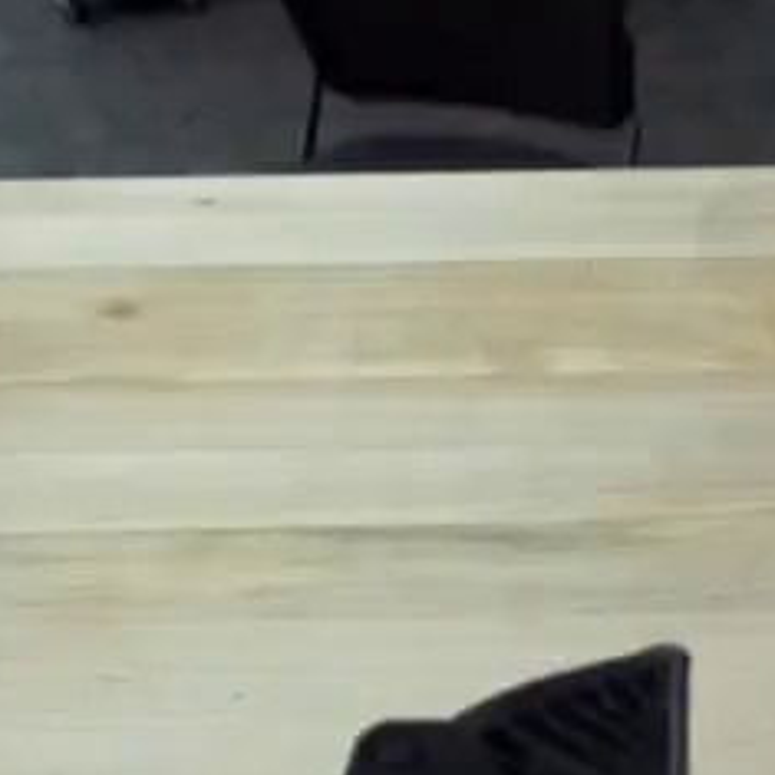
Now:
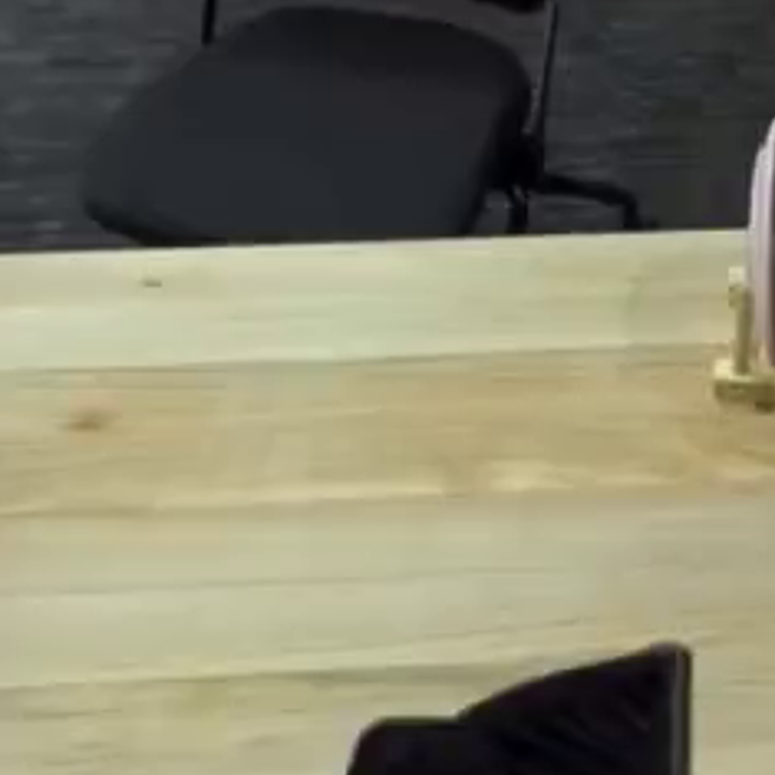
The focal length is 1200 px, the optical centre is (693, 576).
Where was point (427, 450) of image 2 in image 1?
[478, 337]
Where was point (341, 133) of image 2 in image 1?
hidden
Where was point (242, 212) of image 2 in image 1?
hidden
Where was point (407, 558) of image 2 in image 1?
[448, 429]
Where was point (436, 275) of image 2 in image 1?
[502, 197]
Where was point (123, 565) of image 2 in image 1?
[137, 429]
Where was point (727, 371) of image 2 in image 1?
out of view
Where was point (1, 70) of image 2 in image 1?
hidden
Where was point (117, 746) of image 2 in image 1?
[100, 592]
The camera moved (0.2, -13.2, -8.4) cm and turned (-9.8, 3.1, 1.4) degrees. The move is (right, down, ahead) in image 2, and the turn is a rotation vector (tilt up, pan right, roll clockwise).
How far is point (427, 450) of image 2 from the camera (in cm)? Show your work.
In image 1: (478, 337)
Lens distortion: small
Without the rotation = (478, 337) rotated by (9.8, -3.1, -1.4) degrees = (389, 116)
Shift in y = 116 − 450 = -334 px
Pixels from centre = 116 − 576 = -460 px
Depth = (focal length × move down − pixels from centre × move ahead) ÷ shift = (1200 × (-13.2) − (-460) × (-8.4)) ÷ (-334) = (-15840 − 3864) ÷ (-334) = -19704 ÷ (-334) = 59.0 cm
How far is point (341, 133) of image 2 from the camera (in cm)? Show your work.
In image 1: hidden, so can't triangulate
Depth by eye ≈ 141.0 cm
